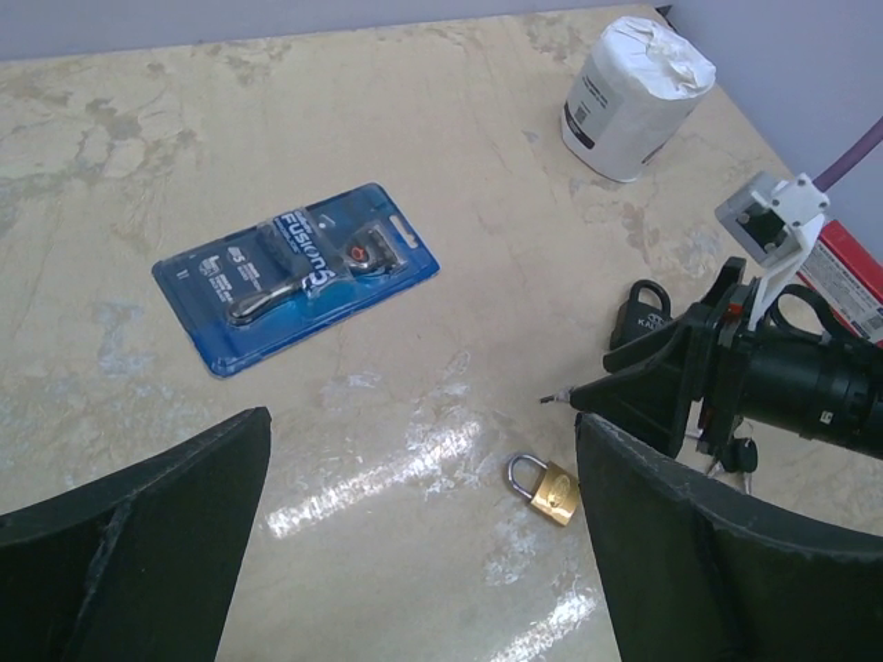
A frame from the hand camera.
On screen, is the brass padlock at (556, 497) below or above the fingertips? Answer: below
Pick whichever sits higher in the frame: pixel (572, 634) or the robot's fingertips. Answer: the robot's fingertips
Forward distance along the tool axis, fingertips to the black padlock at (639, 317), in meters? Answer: 0.238 meters
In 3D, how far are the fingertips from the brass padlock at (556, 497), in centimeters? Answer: 26.9 centimeters
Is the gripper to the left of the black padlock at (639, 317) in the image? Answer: yes
